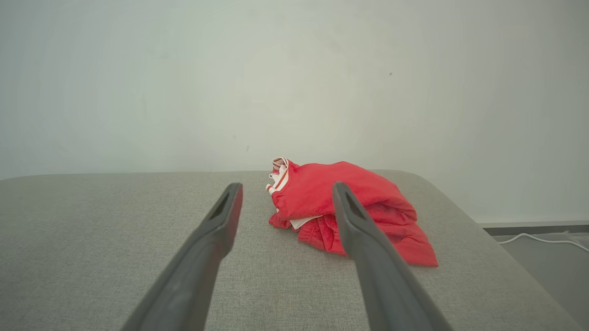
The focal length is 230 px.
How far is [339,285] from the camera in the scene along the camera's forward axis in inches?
9.80

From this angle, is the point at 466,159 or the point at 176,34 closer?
the point at 176,34

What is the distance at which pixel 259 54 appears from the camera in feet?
1.777

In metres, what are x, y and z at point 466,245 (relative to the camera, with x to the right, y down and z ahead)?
(0.249, 0.116, 0.313)

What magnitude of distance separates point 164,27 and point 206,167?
0.363 meters

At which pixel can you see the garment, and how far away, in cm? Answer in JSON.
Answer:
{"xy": [318, 198], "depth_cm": 29.1}

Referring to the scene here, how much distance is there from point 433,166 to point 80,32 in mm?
994

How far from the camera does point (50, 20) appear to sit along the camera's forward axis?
19.58 inches

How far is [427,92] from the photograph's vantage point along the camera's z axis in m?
0.580

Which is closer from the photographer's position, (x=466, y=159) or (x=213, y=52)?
(x=213, y=52)

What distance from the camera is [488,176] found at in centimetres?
67.9

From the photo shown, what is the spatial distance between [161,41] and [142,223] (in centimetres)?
43.7

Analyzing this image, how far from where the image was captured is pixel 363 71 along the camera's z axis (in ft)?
1.837

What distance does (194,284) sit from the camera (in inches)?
2.55

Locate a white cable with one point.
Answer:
[543,240]

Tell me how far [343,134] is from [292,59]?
0.771 ft

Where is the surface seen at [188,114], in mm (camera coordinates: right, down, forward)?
(-277, -133, 600)

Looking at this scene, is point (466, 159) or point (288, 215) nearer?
point (288, 215)

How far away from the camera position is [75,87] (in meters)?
0.568
